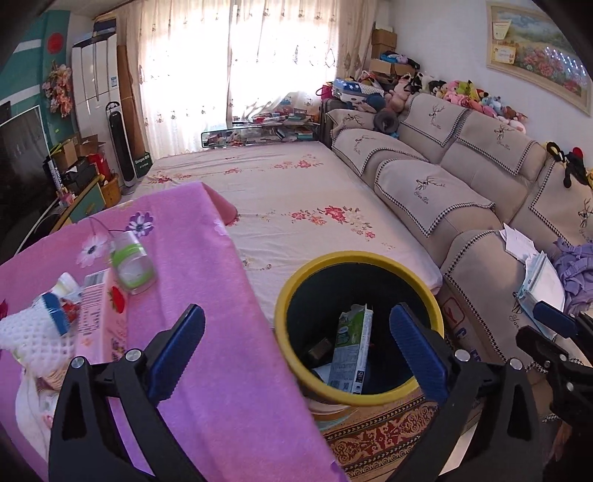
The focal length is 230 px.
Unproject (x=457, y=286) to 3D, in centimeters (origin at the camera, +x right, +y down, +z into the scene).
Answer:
(70.6, 18.5, 78.7)

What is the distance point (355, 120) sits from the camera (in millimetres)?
1791

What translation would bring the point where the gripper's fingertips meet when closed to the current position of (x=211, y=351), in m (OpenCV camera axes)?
(-0.077, 0.066, 0.057)

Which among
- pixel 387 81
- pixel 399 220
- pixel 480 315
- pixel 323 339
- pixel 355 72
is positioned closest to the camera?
pixel 323 339

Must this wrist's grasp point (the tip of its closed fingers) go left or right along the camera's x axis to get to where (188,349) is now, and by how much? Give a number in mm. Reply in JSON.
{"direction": "left", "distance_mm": 47}

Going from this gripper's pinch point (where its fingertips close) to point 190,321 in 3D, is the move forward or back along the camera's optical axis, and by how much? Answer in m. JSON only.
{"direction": "back", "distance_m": 0.039}

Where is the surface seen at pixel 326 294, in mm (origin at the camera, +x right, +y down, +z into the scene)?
(54, 85, 375)

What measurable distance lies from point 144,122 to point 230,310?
2.82m

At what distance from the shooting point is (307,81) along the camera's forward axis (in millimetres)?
2178

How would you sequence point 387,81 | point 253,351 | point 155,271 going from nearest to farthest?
point 253,351 → point 155,271 → point 387,81

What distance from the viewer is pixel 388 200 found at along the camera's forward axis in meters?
1.28

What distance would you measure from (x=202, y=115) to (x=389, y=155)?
2.08 m

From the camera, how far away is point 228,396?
15.7 centimetres

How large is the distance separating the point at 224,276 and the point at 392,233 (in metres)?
1.10

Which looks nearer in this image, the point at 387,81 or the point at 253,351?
the point at 253,351

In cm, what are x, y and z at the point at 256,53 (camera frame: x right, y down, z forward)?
(-42.0, -209.9, 184.7)

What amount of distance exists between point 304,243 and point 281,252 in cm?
12.4

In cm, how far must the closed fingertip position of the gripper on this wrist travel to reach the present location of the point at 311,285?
21.7

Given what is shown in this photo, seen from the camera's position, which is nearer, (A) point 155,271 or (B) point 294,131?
(A) point 155,271

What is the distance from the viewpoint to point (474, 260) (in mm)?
706

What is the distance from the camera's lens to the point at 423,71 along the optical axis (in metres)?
1.54

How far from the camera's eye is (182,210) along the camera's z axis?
33.3 cm

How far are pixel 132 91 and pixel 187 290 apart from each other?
2817 millimetres

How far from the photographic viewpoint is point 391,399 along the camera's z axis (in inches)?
7.41

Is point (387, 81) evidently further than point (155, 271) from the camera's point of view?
Yes

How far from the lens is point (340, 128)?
1855 millimetres

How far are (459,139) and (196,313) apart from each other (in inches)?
73.13
